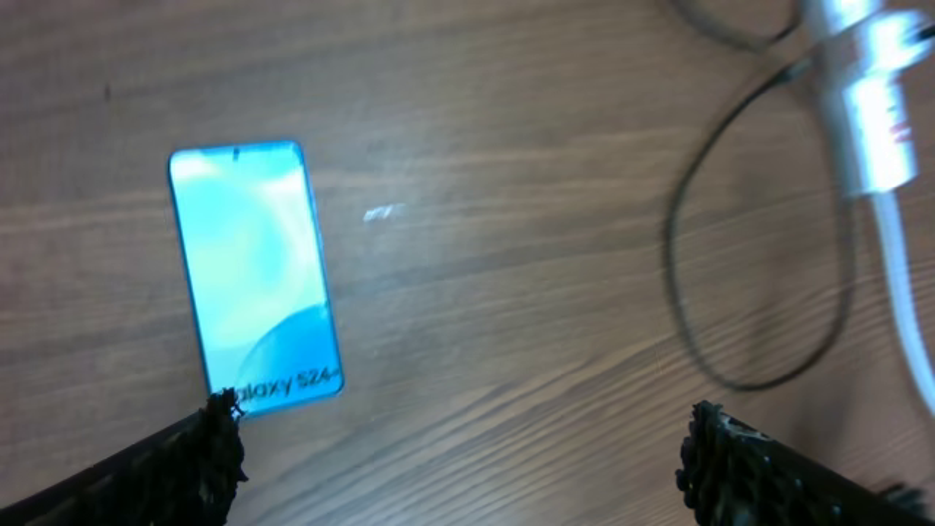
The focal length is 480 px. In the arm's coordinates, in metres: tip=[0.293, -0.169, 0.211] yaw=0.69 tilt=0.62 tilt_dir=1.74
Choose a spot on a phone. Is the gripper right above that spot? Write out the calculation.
Phone: pixel (241, 189)
Where the gripper would land: (352, 339)
Error right in the image ≈ -0.066 m
Error up in the image ≈ 0.090 m
Image right, in the arm's axes = (cos(yaw), sin(yaw)) = (cos(0.69), sin(0.69)) = (0.771, 0.637)
Image up, in the arm's axes = (-sin(yaw), cos(yaw)) = (-0.637, 0.771)
Move = error right × image right + error up × image up = -0.066 × (0.771, 0.637) + 0.090 × (-0.637, 0.771) = (-0.108, 0.027) m
Goal = tip + move = (0.293, -0.169) + (-0.108, 0.027) = (0.185, -0.142) m
Distance to move = √((-0.108)² + 0.027²) = 0.111 m
Lined up (within 0.02 m)? 0.111 ≥ 0.02, so no
